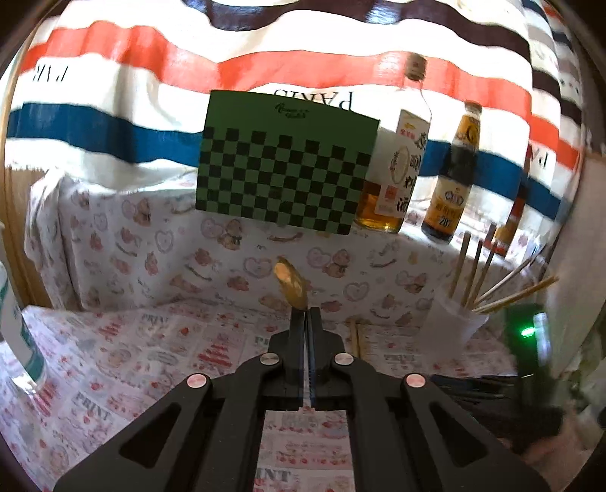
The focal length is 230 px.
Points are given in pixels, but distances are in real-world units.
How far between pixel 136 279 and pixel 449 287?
1.615 feet

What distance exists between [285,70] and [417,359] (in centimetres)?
45.3

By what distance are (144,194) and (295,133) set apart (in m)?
0.209

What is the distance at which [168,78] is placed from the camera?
206 mm

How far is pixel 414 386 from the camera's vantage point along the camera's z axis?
5.8cm

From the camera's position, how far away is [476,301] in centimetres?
27.9

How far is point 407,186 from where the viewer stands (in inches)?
10.63

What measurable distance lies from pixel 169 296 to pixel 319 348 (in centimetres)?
29.1

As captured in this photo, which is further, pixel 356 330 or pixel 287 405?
pixel 356 330

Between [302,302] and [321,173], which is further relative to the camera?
[321,173]

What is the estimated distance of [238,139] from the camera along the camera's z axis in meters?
0.202

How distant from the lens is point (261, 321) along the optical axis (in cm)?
30.7

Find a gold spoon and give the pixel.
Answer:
(292, 282)

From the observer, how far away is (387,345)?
30.6cm

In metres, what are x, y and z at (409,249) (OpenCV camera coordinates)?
(0.144, -0.004, 0.289)

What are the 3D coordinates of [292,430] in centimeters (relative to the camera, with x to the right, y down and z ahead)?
(-0.8, 16.6, 17.2)

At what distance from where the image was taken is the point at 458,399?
133 millimetres

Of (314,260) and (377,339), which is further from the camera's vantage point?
(377,339)
